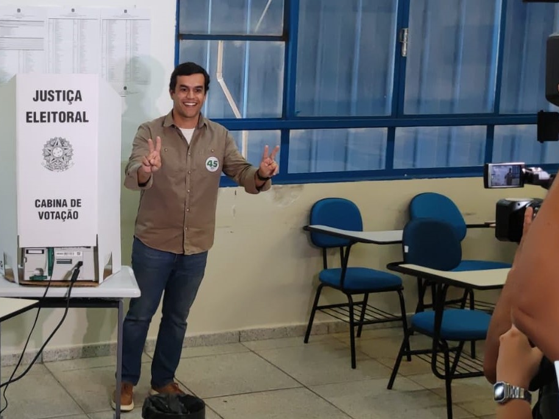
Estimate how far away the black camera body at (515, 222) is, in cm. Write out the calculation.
Endpoints: (495, 204), (541, 204)
Physical size ≈ 8.5 cm
Apparent size = 541 - 495 = 46 px
Focal length ≈ 810 px
Depth = focal length · physical size / apparent size = 810 · 8.5 / 46 = 149.7 cm
